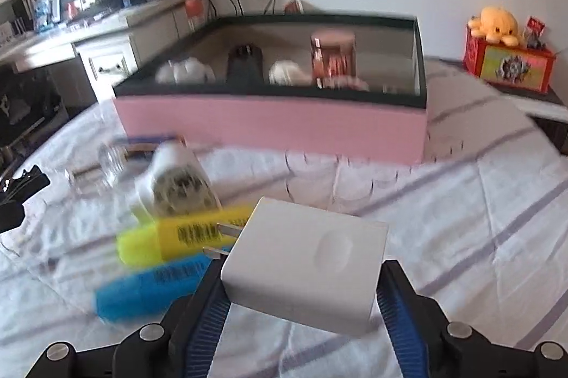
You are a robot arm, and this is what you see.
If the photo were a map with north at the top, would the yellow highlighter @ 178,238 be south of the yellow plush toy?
Yes.
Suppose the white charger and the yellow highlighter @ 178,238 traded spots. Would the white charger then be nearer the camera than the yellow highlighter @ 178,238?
No.
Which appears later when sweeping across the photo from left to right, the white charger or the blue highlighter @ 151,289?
The white charger.
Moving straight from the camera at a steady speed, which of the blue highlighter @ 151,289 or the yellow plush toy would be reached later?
The yellow plush toy.
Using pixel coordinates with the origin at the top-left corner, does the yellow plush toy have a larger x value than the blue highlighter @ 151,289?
Yes.
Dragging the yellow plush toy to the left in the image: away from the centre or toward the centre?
Toward the centre.
